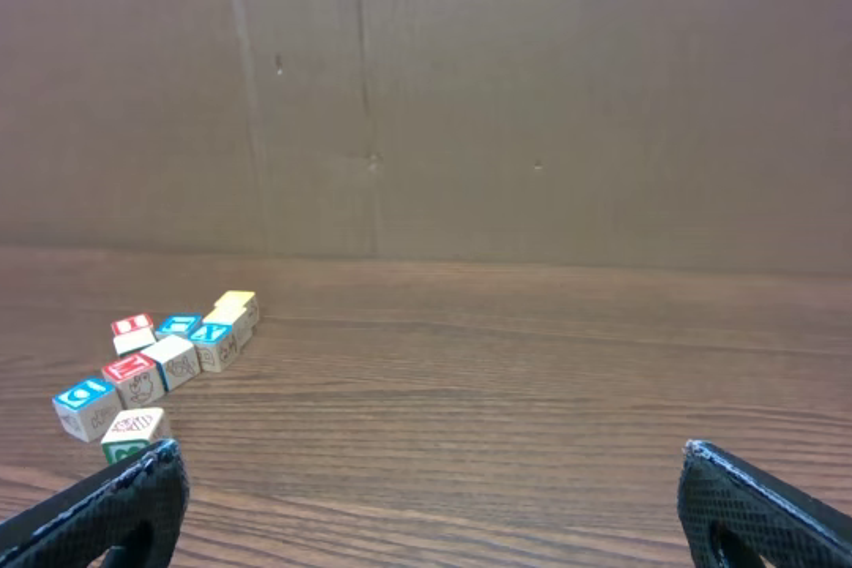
How much more must the gripper move forward for its fingers to be level with the pale pineapple block near (172, 352) in centimeters? Looks like 28.1 centimetres.
If the gripper were to line up with the pale pineapple block near (172, 352), would it shift left or right? Going by the photo, left.
